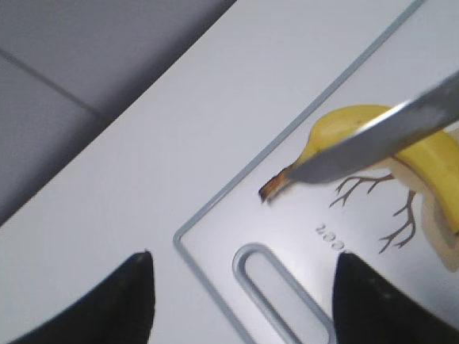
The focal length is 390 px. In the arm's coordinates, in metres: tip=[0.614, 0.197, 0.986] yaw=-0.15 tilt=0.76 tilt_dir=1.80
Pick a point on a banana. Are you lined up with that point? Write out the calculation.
Banana: at (437, 158)
Going straight down, the gripper lands at: (327, 302)
Gap right in the picture ≈ 0.090 m
Gap up in the picture ≈ 0.101 m
Picture right, in the arm's axes = (cos(yaw), sin(yaw)) = (cos(-0.15), sin(-0.15)) = (0.989, -0.149)
Picture up, in the arm's axes = (-sin(yaw), cos(yaw)) = (0.149, 0.989)
Move = gap right × picture right + gap up × picture up = 0.090 × (0.989, -0.149) + 0.101 × (0.149, 0.989) = (0.104, 0.086) m
New position = tip + move = (0.614, 0.197) + (0.104, 0.086) = (0.718, 0.283) m
Length of the move = √(0.104² + 0.086²) = 0.135 m
Lined up (within 0.02 m)? 0.135 ≥ 0.02, so no
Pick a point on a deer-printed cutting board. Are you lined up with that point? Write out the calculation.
Deer-printed cutting board: at (380, 214)
Going straight down, the gripper lands at: (327, 302)
Gap right in the picture ≈ 0.047 m
Gap up in the picture ≈ 0.068 m
Picture right, in the arm's axes = (cos(yaw), sin(yaw)) = (cos(-0.15), sin(-0.15)) = (0.989, -0.149)
Picture up, in the arm's axes = (-sin(yaw), cos(yaw)) = (0.149, 0.989)
Move = gap right × picture right + gap up × picture up = 0.047 × (0.989, -0.149) + 0.068 × (0.149, 0.989) = (0.057, 0.060) m
New position = tip + move = (0.614, 0.197) + (0.057, 0.060) = (0.671, 0.257) m
Length of the move = √(0.057² + 0.060²) = 0.083 m
Lined up (within 0.02 m)? 0.083 ≥ 0.02, so no
